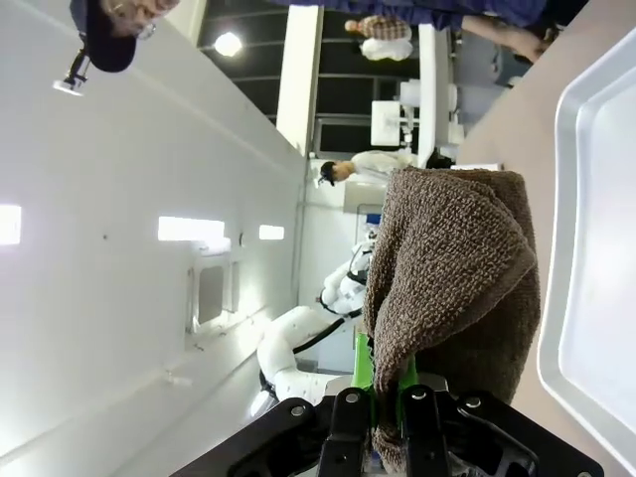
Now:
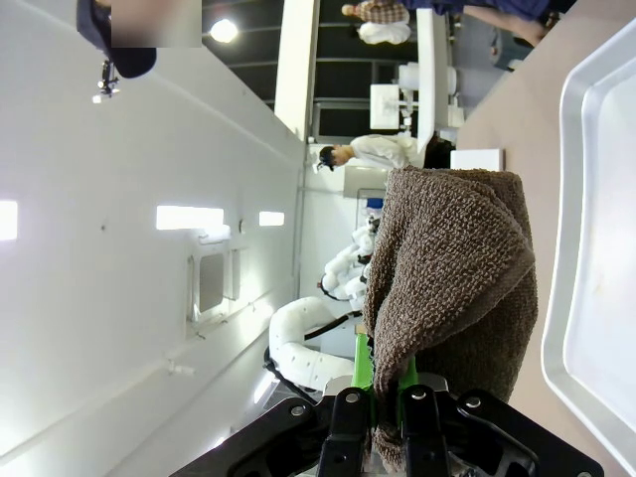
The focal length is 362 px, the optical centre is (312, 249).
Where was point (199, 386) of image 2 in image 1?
[196, 397]
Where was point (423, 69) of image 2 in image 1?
[425, 85]
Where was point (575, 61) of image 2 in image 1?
[571, 77]
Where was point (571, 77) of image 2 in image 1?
[567, 92]
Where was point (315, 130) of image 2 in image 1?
[316, 146]
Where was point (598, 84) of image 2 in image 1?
[592, 100]
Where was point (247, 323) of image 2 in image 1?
[246, 336]
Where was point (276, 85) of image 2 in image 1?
[279, 100]
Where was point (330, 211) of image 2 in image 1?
[330, 226]
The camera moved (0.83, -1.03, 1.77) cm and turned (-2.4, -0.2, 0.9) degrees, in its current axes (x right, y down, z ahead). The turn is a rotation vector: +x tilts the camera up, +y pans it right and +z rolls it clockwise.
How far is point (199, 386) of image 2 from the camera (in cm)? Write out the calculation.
Same point in image 1: (196, 397)
Lens distortion: too large to triangulate
Depth by eye: about 302.0 cm
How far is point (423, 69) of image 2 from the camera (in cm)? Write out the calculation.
Same point in image 1: (425, 85)
Lens distortion: too large to triangulate
Depth by eye: about 181.2 cm
